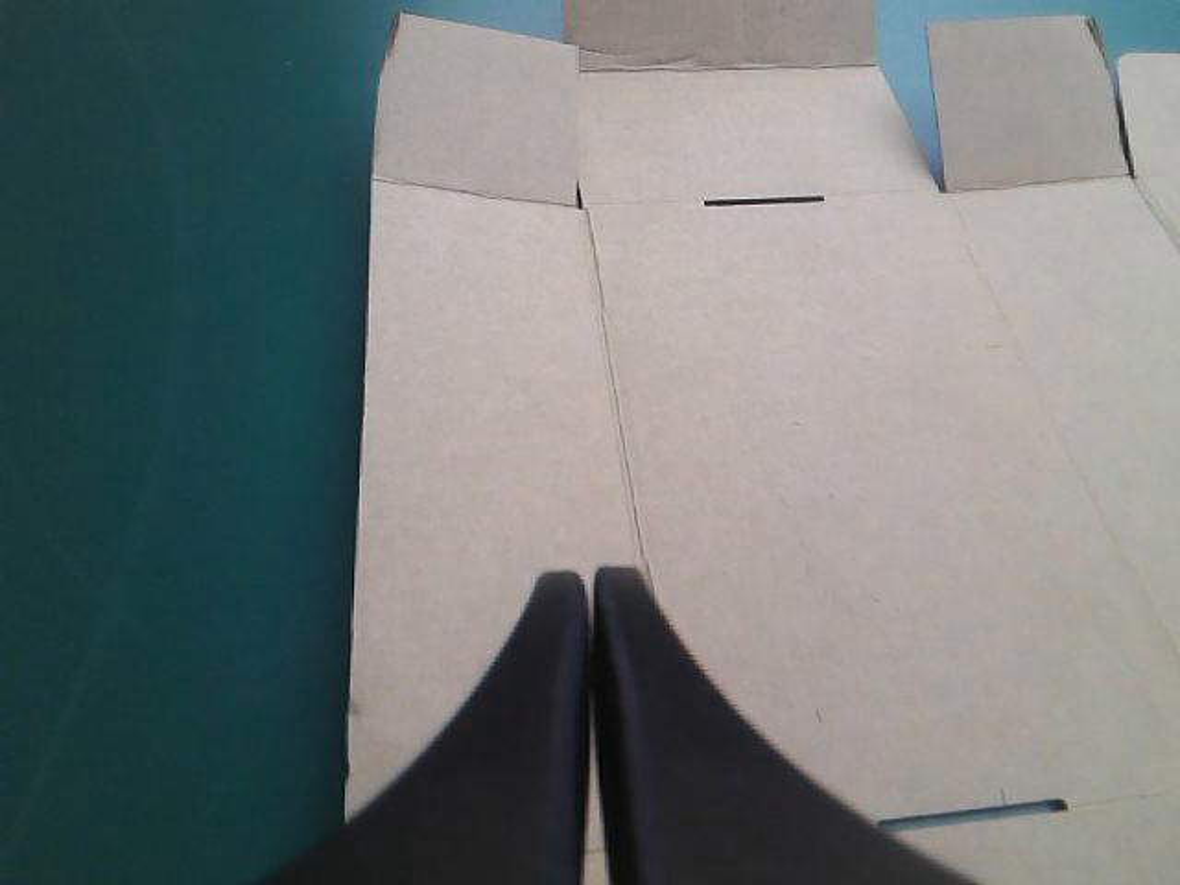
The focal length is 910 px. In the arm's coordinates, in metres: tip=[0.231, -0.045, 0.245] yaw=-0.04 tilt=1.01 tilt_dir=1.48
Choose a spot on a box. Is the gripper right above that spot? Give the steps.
Box: at (793, 408)
Going straight down, the gripper lands at: (542, 875)
Gap right in the image ≈ 0.095 m
Gap up in the image ≈ 0.158 m
Image right, in the arm's axes = (cos(yaw), sin(yaw)) = (cos(-0.04), sin(-0.04)) = (0.999, -0.040)
Image up, in the arm's axes = (-sin(yaw), cos(yaw)) = (0.040, 0.999)
Move = gap right * image right + gap up * image up = 0.095 * (0.999, -0.040) + 0.158 * (0.040, 0.999) = (0.101, 0.154) m
Goal = tip + move = (0.231, -0.045) + (0.101, 0.154) = (0.332, 0.109) m
Length of the move = sqrt(0.101^2 + 0.154^2) = 0.184 m
Lined up (within 0.02 m)? 0.184 >= 0.02, so no
